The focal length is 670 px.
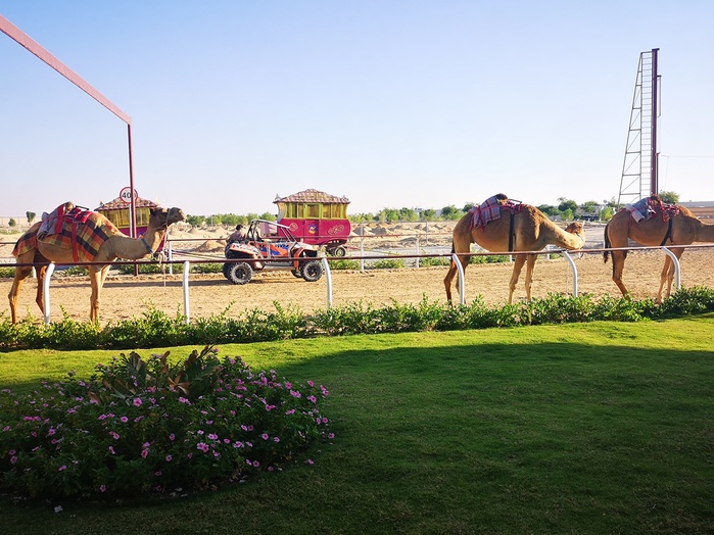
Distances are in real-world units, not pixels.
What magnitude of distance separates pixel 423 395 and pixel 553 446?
1.49m

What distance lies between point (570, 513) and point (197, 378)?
8.49 feet

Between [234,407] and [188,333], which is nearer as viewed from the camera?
[234,407]

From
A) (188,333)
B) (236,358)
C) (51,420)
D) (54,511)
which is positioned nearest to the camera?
(54,511)

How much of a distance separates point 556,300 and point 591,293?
3.59 meters

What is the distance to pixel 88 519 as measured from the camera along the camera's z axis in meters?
3.59

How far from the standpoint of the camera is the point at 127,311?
38.9ft

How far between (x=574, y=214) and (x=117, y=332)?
6454 centimetres

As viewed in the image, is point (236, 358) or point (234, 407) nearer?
point (234, 407)

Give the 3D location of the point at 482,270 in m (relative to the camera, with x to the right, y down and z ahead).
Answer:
(3.58, 0.07, 19.11)

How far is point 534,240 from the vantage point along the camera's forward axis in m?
12.0

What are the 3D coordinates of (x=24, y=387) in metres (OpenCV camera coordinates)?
(-3.04, 1.10, 6.24)

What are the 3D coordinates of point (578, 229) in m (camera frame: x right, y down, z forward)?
(4.30, -0.74, 12.96)

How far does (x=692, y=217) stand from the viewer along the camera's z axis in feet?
42.3

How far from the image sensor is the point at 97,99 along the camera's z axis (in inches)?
541

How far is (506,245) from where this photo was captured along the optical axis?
12267 millimetres

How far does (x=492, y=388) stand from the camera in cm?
593

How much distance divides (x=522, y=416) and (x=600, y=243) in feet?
84.0

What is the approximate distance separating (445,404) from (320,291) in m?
8.72

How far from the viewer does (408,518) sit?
3.53 metres

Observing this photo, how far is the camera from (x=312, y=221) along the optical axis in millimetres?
21468

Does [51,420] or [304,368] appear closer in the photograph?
[51,420]

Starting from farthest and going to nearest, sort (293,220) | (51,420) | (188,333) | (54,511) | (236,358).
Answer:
(293,220) → (188,333) → (236,358) → (51,420) → (54,511)
